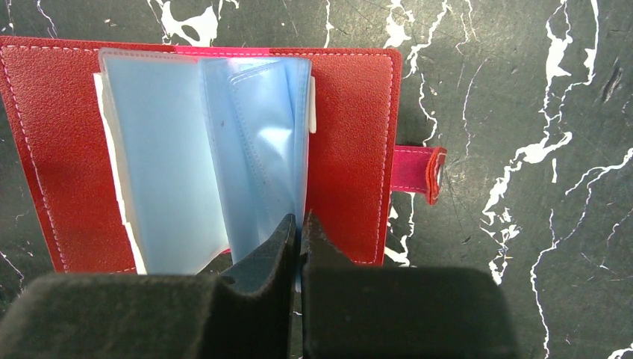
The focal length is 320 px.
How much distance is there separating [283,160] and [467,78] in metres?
0.088

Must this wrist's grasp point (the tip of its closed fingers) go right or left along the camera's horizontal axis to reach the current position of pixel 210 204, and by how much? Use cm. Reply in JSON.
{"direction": "left", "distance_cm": 3.4}

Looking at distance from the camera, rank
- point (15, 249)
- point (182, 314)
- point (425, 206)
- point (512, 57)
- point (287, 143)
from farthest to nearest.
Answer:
point (15, 249) > point (425, 206) > point (512, 57) > point (287, 143) > point (182, 314)

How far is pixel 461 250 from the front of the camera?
163mm

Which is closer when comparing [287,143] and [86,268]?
[287,143]

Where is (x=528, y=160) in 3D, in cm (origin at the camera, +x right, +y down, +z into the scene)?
(9.5, -1.0, 14.5)

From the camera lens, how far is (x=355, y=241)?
0.139 metres

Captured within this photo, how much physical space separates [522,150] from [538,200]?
0.085ft

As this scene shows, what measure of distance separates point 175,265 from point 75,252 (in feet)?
0.162

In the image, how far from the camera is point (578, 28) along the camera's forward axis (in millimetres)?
127

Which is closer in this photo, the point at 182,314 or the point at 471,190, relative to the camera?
the point at 182,314

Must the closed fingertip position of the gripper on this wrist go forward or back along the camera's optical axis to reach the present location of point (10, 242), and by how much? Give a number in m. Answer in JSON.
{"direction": "forward", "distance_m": 0.059}

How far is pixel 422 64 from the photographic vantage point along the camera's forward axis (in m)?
0.139

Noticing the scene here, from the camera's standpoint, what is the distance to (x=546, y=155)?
0.143 meters

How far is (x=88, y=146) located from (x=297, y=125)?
0.262 feet

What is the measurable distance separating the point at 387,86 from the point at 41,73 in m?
0.120

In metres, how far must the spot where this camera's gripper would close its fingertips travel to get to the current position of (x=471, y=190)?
0.082

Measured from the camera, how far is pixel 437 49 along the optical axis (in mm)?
137

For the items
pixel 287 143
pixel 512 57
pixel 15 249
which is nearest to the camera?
pixel 287 143

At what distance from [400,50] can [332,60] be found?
43 mm

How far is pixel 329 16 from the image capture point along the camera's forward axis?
0.139 metres

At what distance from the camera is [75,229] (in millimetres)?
132

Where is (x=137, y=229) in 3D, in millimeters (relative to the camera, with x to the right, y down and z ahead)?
(-62, 16, 111)

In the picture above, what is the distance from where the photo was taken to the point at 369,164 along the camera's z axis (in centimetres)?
12.5

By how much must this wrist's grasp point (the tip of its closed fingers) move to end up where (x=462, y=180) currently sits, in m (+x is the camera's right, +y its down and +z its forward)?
(0.076, -0.019, 0.003)

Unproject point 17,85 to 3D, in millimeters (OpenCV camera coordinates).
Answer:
(-104, -34, 112)

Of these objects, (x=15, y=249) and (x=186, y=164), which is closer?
(x=186, y=164)
